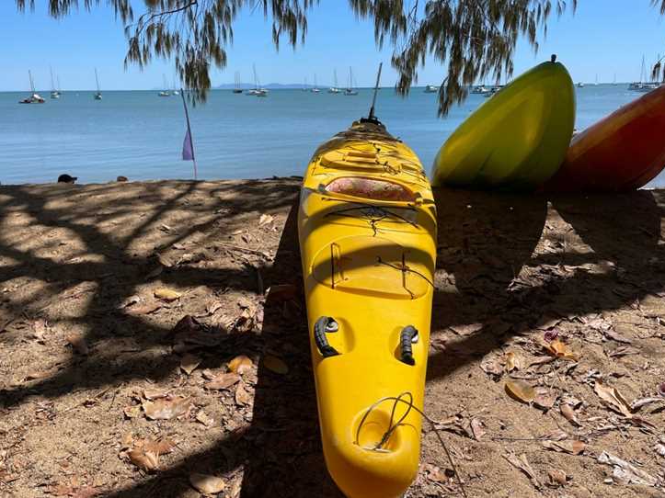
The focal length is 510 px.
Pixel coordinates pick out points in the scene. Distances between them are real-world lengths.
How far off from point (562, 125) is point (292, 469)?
3.70 m

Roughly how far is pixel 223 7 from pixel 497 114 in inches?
121

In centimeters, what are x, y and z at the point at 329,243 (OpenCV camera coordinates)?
(-1, -3, 256)

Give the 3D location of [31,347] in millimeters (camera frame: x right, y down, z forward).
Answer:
(-1483, 489, 2562)

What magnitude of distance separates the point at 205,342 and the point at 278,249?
118 cm

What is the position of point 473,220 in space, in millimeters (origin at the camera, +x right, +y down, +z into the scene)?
(1158, -230, 4122)

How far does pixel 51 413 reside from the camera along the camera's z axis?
2147 mm

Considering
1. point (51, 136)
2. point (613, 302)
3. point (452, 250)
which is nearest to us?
point (613, 302)

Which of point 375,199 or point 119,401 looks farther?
point 375,199

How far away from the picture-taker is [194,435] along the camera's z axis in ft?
6.73

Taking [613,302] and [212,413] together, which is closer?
[212,413]

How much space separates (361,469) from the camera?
1.41 meters

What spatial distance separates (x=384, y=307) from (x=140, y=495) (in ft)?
3.64

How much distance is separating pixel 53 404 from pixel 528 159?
3894 mm

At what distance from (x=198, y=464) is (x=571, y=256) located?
9.50 ft

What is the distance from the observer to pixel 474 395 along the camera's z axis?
2.29m

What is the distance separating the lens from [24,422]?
210 cm

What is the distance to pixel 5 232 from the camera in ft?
12.7

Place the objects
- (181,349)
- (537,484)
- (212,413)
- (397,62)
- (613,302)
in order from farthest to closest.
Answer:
1. (397,62)
2. (613,302)
3. (181,349)
4. (212,413)
5. (537,484)

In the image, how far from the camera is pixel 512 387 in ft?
7.66

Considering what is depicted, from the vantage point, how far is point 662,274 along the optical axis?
133 inches

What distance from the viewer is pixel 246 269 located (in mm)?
3390

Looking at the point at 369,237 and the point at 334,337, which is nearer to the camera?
the point at 334,337
